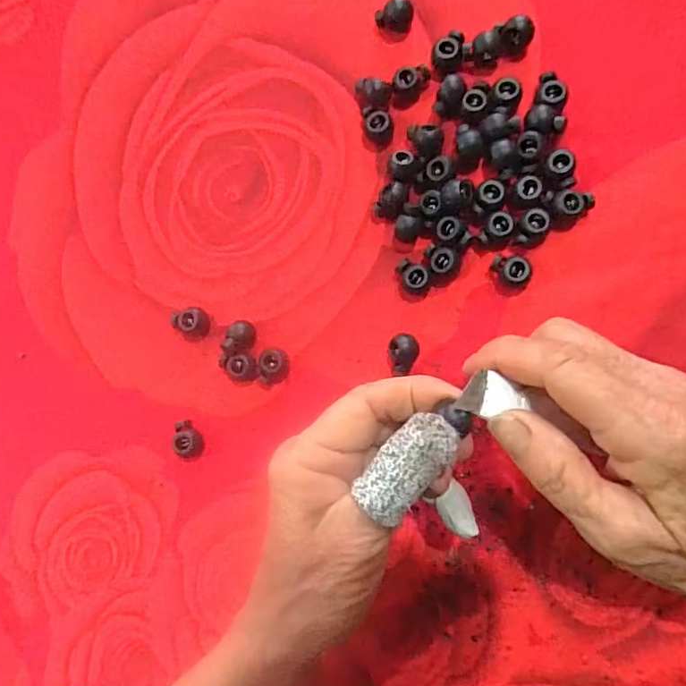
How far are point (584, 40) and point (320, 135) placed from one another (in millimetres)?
140

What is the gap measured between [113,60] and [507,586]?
35.2 cm

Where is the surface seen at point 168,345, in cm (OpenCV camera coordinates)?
(-9.5, 0.1, 28.7)

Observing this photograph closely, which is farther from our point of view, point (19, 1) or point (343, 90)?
point (19, 1)

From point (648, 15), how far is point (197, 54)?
0.236 metres

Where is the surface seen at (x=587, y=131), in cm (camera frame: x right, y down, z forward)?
(12.1, -10.5, 26.3)

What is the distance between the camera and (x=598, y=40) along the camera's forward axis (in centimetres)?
26.5

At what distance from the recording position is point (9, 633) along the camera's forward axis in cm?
28.8

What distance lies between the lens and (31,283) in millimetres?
302

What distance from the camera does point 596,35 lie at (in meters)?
0.265

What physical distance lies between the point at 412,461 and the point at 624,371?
82 millimetres

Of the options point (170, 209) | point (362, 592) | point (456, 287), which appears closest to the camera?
point (362, 592)

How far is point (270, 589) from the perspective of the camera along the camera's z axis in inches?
7.99

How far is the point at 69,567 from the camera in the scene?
0.285 meters

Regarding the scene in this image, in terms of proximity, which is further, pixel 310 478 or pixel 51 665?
pixel 51 665

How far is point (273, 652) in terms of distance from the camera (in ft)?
0.666

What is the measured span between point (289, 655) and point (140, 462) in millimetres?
136

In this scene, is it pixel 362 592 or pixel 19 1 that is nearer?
pixel 362 592

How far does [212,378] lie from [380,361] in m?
0.091

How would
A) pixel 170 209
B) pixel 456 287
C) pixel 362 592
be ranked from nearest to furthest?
pixel 362 592, pixel 456 287, pixel 170 209

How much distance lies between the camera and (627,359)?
19.2 cm

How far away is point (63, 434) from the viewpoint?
0.294 metres

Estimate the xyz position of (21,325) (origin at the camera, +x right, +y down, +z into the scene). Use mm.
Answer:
(-185, -10, 302)
